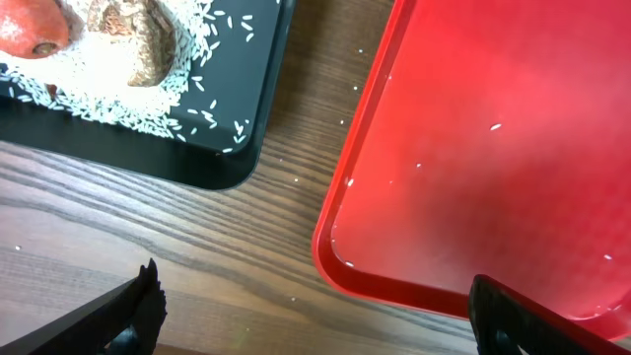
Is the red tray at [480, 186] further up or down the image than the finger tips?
up
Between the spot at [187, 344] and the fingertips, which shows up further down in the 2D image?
the spot at [187, 344]
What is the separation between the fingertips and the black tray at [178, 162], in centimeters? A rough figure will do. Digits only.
14
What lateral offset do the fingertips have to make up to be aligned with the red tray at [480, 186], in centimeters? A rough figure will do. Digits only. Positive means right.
12
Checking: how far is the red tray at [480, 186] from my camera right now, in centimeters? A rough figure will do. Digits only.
23
